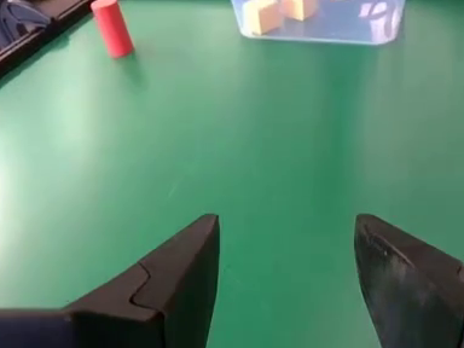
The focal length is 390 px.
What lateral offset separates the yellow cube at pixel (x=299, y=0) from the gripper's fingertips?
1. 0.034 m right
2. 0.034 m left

1

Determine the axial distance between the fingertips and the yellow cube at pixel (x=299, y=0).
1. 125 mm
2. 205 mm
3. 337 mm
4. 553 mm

3

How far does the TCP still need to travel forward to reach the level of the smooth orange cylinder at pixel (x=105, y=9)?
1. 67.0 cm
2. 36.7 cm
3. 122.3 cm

2

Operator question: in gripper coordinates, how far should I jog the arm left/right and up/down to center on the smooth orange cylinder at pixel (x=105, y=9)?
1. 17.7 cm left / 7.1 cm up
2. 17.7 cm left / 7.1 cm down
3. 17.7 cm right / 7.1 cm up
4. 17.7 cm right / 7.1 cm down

1

